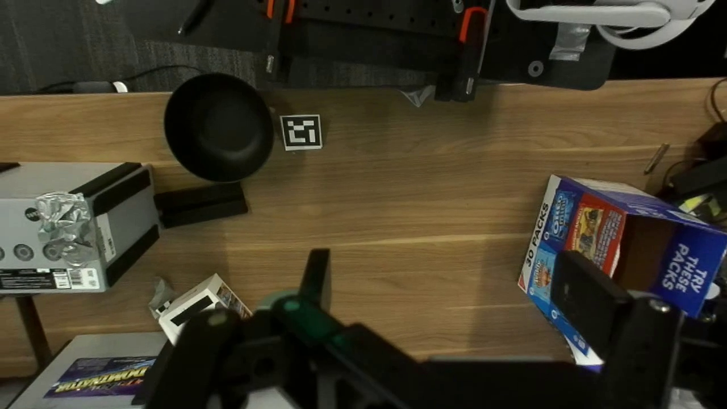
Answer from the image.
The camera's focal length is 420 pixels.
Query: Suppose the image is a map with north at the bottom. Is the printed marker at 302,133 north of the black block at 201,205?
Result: no
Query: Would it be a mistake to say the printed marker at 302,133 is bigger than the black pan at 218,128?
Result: yes
